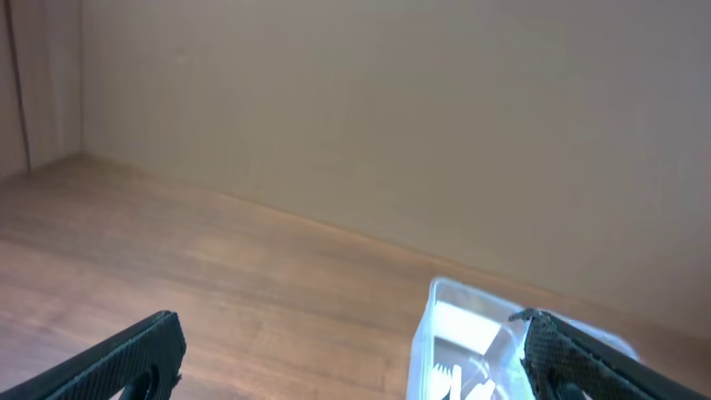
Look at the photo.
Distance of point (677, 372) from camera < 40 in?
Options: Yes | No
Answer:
Yes
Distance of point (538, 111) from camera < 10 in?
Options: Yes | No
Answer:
No
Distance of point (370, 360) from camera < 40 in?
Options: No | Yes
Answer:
Yes
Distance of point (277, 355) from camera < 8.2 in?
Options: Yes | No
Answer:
No
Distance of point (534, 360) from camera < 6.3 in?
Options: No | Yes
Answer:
Yes
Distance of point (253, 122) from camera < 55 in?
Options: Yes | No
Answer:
Yes
